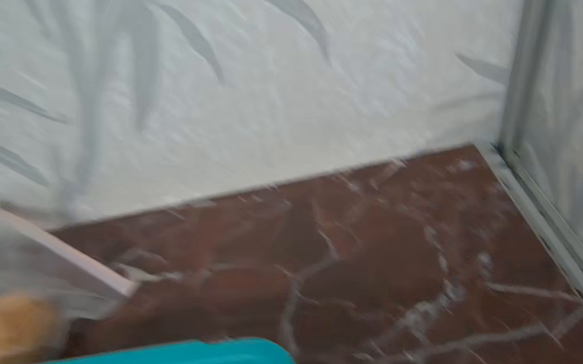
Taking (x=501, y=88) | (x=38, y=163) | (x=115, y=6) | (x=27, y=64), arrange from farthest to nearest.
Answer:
(x=38, y=163) → (x=501, y=88) → (x=27, y=64) → (x=115, y=6)

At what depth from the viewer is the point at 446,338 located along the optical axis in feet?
1.10

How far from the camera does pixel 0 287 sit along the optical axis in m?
0.47

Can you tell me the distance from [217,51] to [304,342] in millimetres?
302

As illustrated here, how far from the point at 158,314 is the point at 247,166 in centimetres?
20.7

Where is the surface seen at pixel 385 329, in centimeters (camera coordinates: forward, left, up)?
(35.4, -8.8, -12.8)

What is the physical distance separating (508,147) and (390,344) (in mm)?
331

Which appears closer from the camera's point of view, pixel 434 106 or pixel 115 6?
pixel 115 6

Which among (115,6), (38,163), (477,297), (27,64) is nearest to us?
(477,297)

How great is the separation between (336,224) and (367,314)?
117 mm

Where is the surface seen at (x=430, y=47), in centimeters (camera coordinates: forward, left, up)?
(46.8, -17.0, 15.1)

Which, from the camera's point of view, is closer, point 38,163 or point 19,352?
point 19,352

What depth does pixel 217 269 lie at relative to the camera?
449 mm

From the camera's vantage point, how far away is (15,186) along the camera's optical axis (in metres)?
0.55

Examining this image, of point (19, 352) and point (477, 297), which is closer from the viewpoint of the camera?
point (477, 297)

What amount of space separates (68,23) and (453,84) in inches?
16.93

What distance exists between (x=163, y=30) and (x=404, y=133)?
0.31 metres

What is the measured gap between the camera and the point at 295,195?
509 millimetres

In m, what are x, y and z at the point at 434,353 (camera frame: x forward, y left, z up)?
(0.326, -0.125, -0.141)

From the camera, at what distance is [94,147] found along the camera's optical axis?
1.720 ft

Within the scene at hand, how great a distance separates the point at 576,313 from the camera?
0.32 m

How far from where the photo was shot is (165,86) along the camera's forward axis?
485 millimetres

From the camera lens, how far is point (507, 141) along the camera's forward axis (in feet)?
1.69
